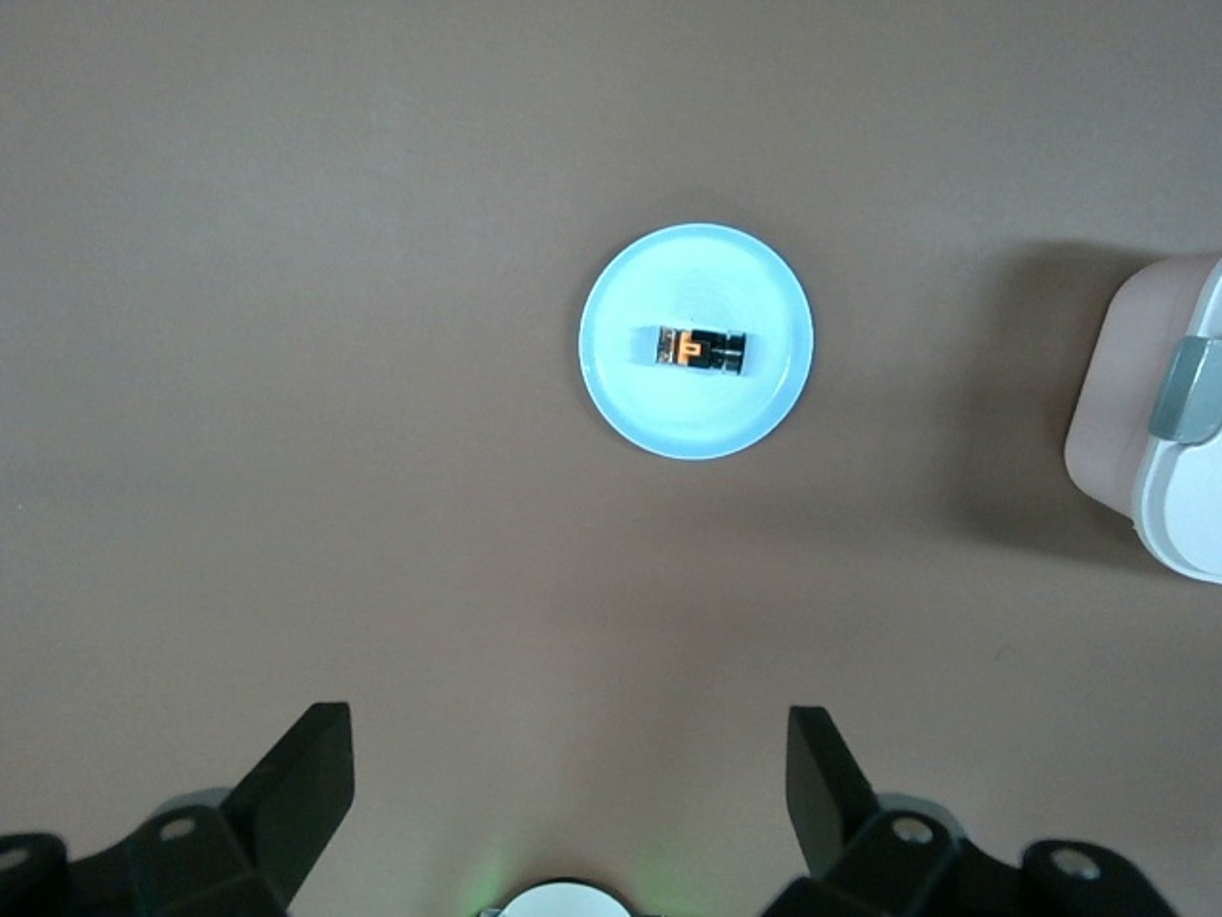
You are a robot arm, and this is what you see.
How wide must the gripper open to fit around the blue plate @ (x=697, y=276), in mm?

186 mm.

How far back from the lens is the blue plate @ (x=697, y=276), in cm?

58.6 cm.

